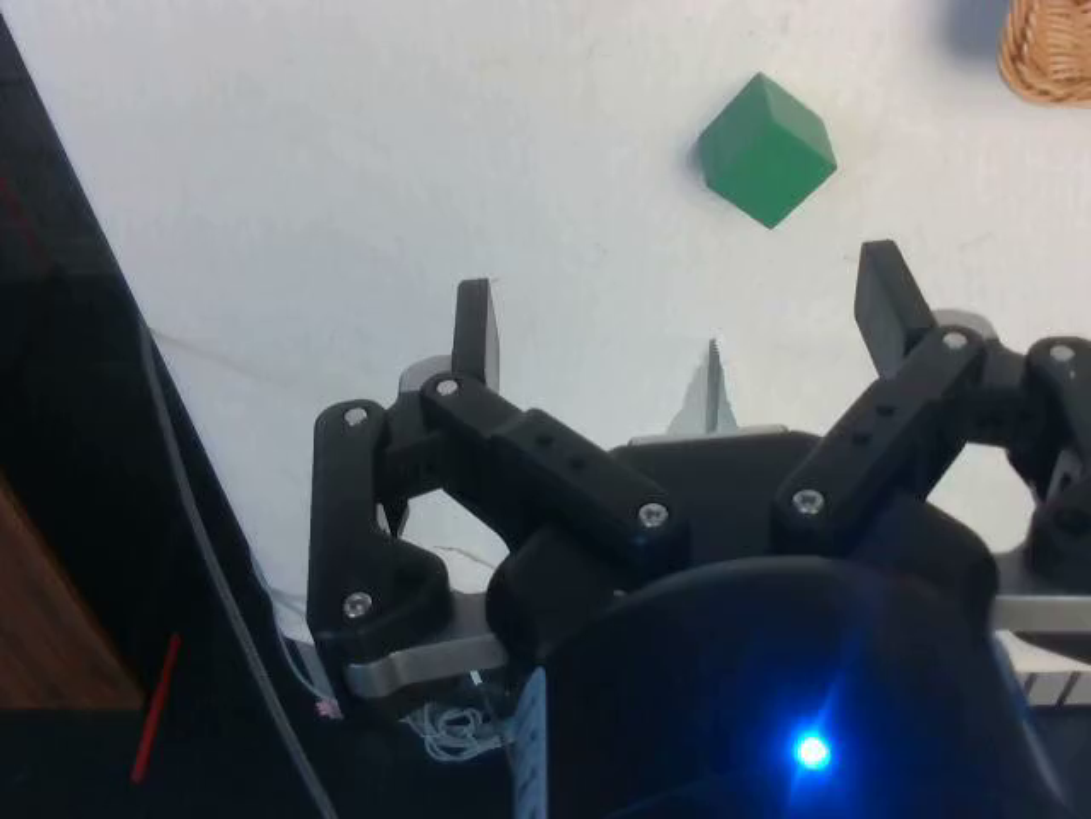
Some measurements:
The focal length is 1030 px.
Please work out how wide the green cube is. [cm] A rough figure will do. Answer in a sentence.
The green cube has a width of 7 centimetres.

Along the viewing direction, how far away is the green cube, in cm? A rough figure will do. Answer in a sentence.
In this image, the depth of the green cube is roughly 54 centimetres.

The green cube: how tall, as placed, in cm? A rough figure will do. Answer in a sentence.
The green cube stands 5 centimetres high.

